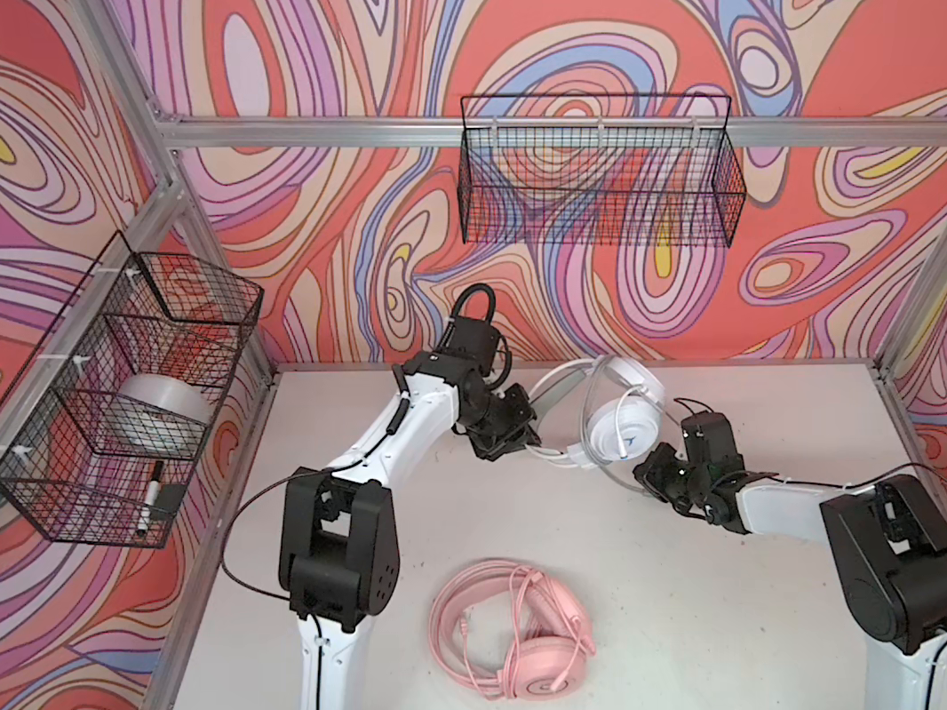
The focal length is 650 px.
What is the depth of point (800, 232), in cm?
108.8
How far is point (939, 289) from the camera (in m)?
1.133
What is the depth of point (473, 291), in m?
0.846
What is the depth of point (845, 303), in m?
1.199
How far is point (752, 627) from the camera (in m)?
0.911
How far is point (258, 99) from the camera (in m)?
0.907
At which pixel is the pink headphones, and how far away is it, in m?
(553, 652), 0.794 m
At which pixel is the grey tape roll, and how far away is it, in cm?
(179, 399), 75.1 cm
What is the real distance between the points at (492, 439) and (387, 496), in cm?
30.0
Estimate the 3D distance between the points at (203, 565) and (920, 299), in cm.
128.6
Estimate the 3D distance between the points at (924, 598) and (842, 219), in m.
0.739
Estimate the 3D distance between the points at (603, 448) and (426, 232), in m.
0.491
